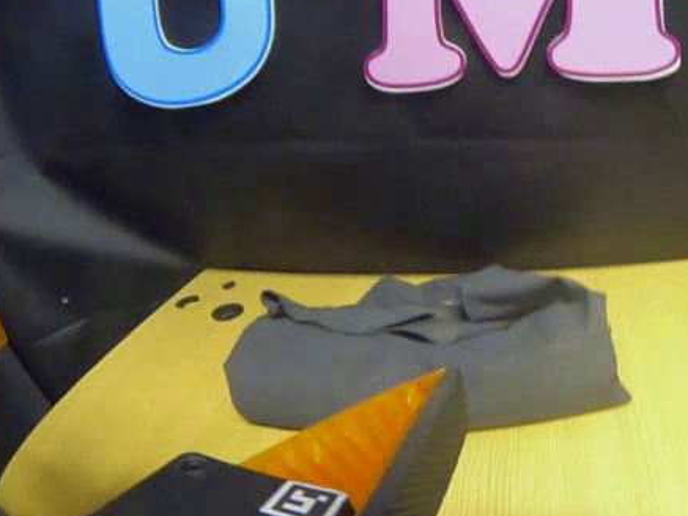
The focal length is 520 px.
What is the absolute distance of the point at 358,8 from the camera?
0.483m

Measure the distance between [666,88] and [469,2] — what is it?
0.817 ft

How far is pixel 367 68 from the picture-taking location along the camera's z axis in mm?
524

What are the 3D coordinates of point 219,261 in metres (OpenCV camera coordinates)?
(-0.226, 0.016, 0.889)

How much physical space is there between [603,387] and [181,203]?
2.164ft

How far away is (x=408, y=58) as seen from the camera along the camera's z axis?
0.502 meters

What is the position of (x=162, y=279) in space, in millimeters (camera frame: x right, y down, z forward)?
(-347, 58, 905)

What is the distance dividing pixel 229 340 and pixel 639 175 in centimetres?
60.2

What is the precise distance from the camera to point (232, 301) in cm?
79.7

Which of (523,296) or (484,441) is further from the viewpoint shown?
(523,296)

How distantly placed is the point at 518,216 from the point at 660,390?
0.311 m

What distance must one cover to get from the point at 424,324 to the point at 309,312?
0.147 meters

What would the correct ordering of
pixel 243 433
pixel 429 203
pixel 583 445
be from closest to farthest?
pixel 583 445
pixel 243 433
pixel 429 203

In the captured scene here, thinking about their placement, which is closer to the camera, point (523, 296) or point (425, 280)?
point (523, 296)

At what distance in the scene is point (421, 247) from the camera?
712 millimetres

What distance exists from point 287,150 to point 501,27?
1.047ft

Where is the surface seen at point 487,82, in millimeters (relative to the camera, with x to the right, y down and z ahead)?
(147, -215, 500)

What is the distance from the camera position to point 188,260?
909mm

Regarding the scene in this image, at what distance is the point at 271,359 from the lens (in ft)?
1.889

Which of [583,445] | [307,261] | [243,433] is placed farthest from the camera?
[307,261]

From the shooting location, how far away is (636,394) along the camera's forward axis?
0.427 metres

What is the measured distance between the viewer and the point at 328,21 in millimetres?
503
